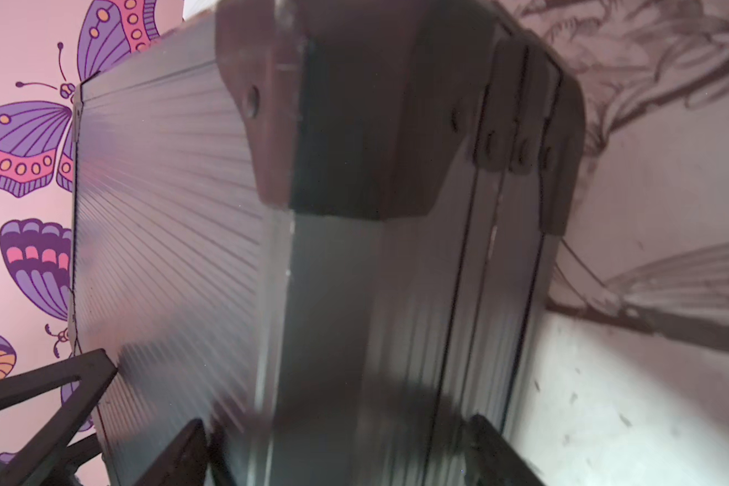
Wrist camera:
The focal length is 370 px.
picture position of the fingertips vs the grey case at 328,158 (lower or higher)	Lower.
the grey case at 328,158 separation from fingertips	7 centimetres.
